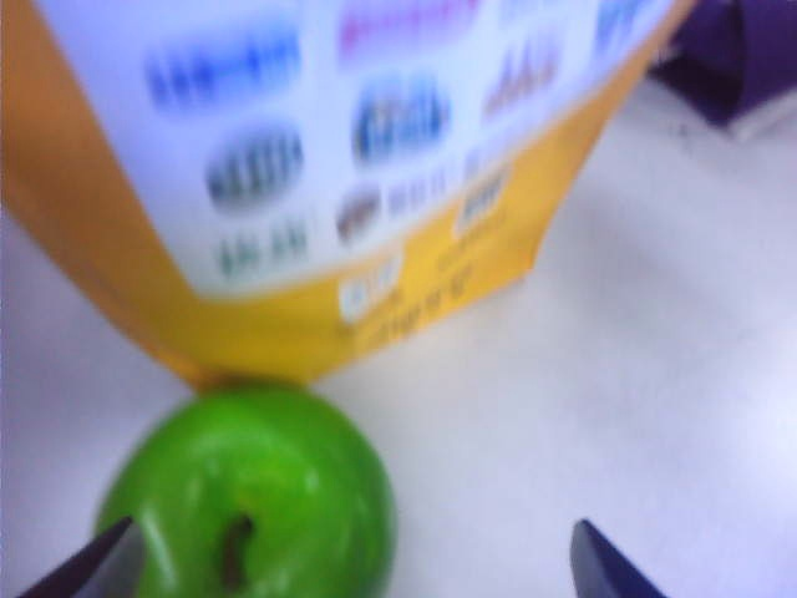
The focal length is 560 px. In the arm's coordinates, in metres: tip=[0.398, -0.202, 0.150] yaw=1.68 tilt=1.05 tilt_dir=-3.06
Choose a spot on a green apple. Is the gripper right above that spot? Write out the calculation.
Green apple: at (255, 495)
Going straight down, the gripper lands at: (359, 564)
Offset right in the image ≈ -0.027 m
Offset up in the image ≈ 0.015 m
Image right, in the arm's axes = (cos(yaw), sin(yaw)) = (cos(1.68), sin(1.68)) = (-0.109, 0.994)
Image up, in the arm's axes = (-sin(yaw), cos(yaw)) = (-0.994, -0.109)
Move = offset right × image right + offset up × image up = -0.027 × (-0.109, 0.994) + 0.015 × (-0.994, -0.109) = (-0.012, -0.028) m
Target = tip + move = (0.398, -0.202) + (-0.012, -0.028) = (0.386, -0.230) m
Distance to move = √((-0.012)² + (-0.028)²) = 0.030 m
Lined up (within 0.02 m)? 0.030 ≥ 0.02, so no
